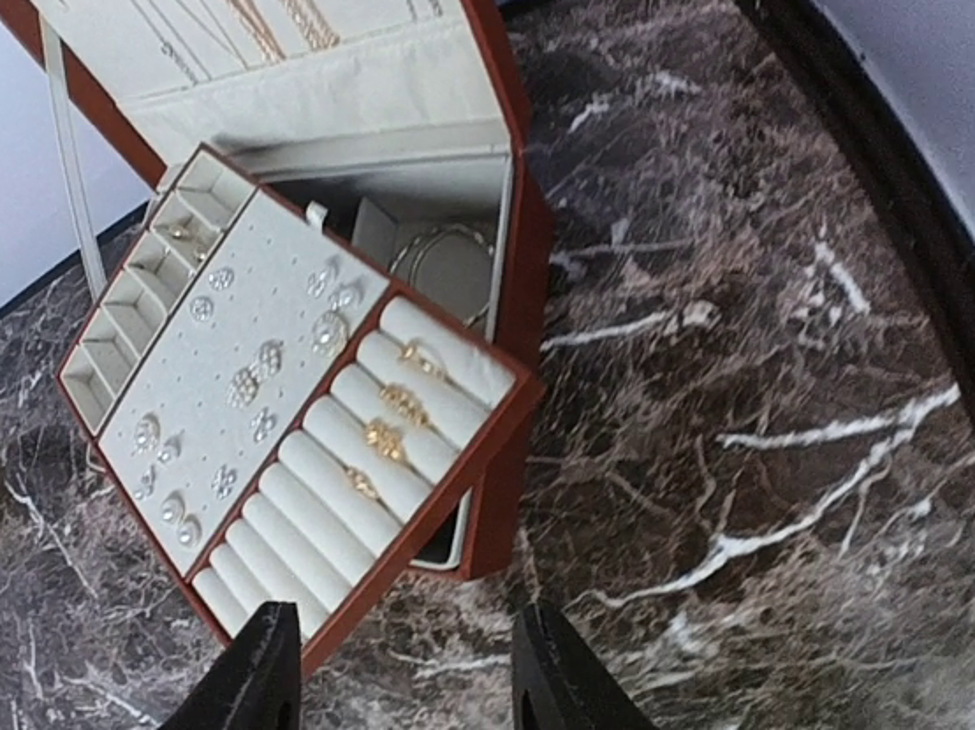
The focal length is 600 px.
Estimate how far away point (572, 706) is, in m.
0.063
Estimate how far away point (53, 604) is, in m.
0.377
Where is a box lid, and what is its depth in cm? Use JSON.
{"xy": [238, 27], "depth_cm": 24.3}
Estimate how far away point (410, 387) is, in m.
0.205
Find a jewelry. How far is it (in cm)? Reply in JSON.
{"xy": [382, 437], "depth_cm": 20.2}
